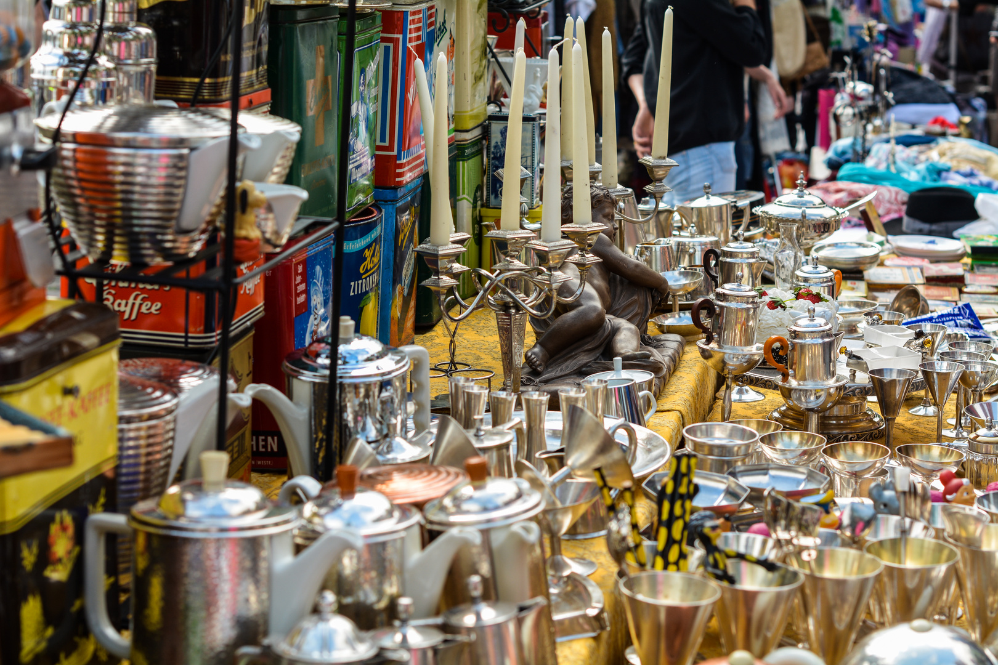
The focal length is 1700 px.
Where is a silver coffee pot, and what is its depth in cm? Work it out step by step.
Pixel: (381, 548)
Endpoints: (291, 481), (438, 598)
Span in the image = sqrt((438 - 291)^2 + (598 - 481)^2) = 188 px
Real span: about 16.7 cm
Depth = focal length * real span / span in the image = 1700 * 16.7 / 188 = 151.0 cm
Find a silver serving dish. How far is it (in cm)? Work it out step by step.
Pixel: (645, 443)
Endpoints: (430, 425), (672, 452)
Span in the image = sqrt((672 - 430)^2 + (452 - 425)^2) = 244 px
Real span: about 29.8 cm
Depth = focal length * real span / span in the image = 1700 * 29.8 / 244 = 207.6 cm
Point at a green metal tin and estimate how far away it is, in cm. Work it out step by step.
Pixel: (307, 96)
Endpoints: (299, 5), (321, 217)
Span in the image = sqrt((321 - 299)^2 + (217 - 5)^2) = 213 px
Real span: about 25.1 cm
Depth = focal length * real span / span in the image = 1700 * 25.1 / 213 = 200.3 cm
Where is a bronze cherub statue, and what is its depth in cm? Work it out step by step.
Pixel: (602, 314)
Endpoints: (556, 398), (616, 199)
Span in the image = sqrt((616 - 556)^2 + (398 - 199)^2) = 208 px
Real span: about 29.2 cm
Depth = focal length * real span / span in the image = 1700 * 29.2 / 208 = 238.7 cm
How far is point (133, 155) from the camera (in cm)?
146.0
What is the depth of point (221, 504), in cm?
145.6
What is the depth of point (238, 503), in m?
1.461
